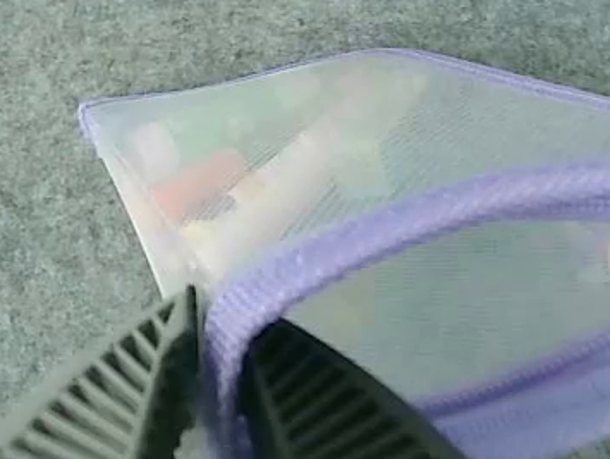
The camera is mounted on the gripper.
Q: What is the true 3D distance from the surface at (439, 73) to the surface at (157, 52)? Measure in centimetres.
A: 11.5 centimetres
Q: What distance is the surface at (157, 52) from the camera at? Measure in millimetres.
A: 315 millimetres
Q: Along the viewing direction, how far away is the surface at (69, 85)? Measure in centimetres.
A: 31.0 centimetres
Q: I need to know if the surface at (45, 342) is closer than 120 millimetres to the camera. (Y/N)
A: N
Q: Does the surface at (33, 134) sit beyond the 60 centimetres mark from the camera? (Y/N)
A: N
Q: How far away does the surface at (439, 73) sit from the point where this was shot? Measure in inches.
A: 12.3 inches
